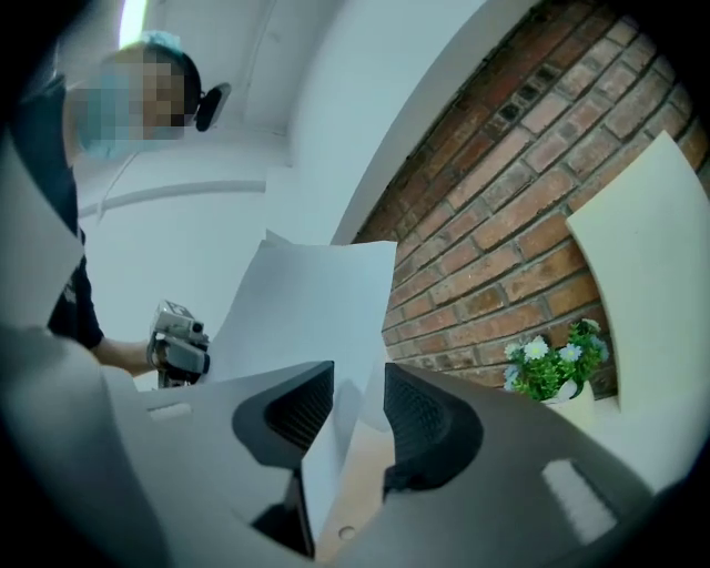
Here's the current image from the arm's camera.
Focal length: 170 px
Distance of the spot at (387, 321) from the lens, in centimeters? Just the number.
61.0
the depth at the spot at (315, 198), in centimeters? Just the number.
67.8
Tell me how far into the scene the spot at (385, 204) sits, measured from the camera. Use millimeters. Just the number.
538
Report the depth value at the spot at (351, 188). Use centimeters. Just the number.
43.6
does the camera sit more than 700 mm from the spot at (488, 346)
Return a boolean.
False
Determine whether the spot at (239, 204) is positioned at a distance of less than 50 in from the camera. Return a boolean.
True
